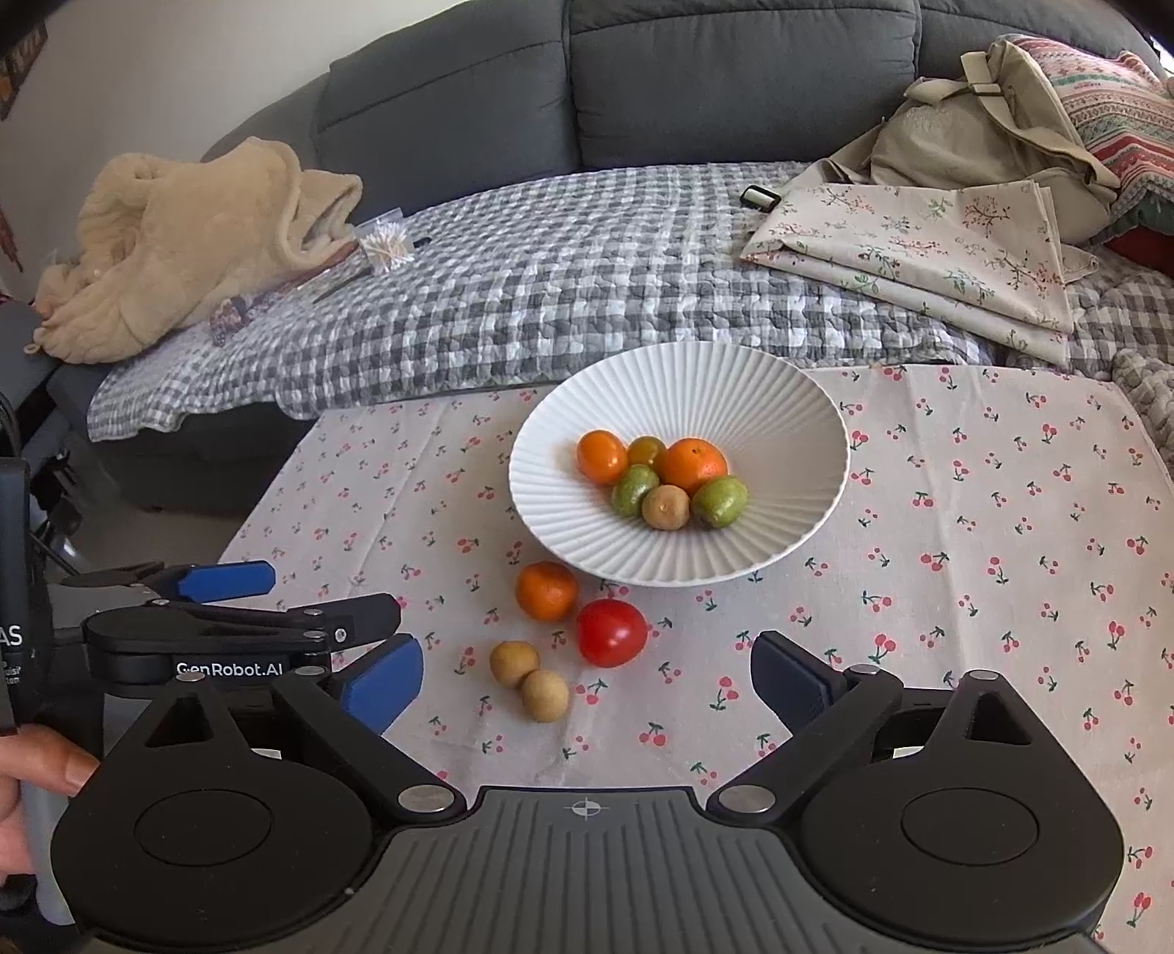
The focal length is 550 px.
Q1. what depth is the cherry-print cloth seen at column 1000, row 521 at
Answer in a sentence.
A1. Its depth is about 0.275 m.

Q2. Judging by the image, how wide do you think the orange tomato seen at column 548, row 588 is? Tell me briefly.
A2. Approximately 0.036 m.

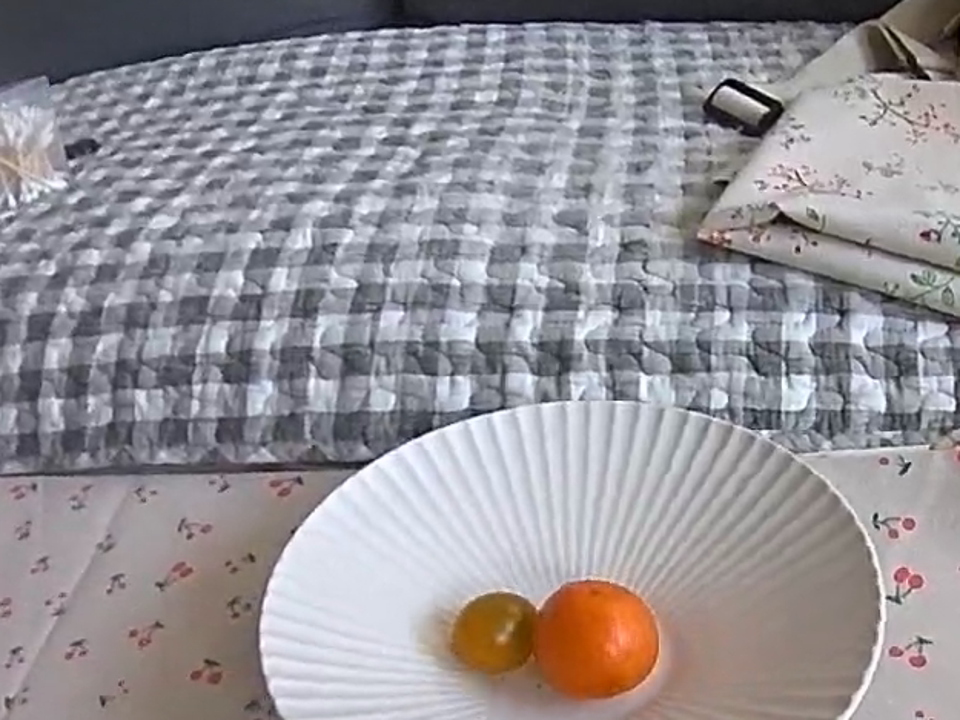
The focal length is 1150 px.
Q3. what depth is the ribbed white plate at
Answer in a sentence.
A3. Its depth is about 0.416 m.

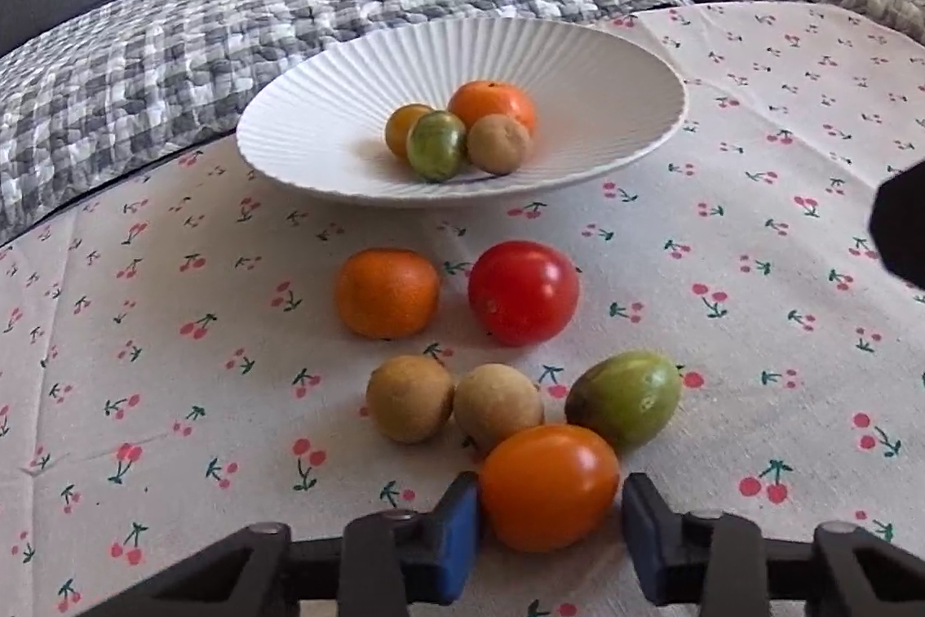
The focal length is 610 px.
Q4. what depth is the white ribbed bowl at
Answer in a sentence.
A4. Its depth is about 0.292 m.

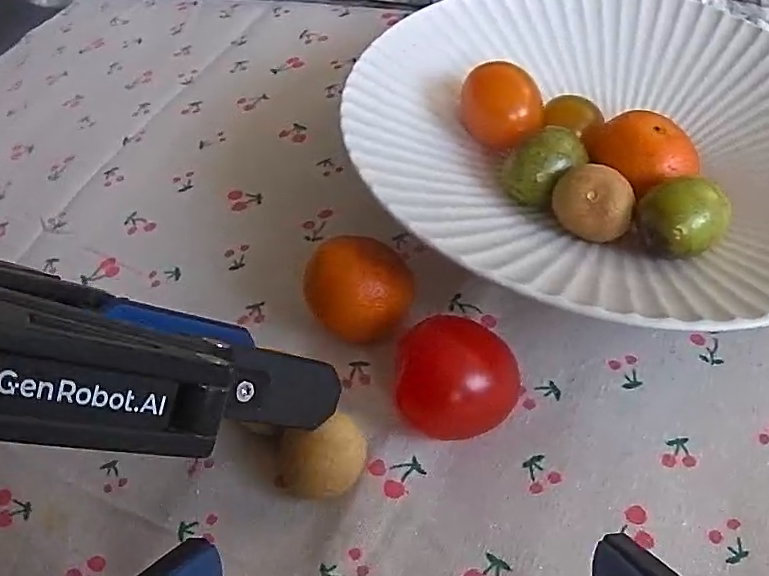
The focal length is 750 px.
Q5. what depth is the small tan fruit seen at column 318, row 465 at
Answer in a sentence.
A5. Its depth is about 0.208 m.

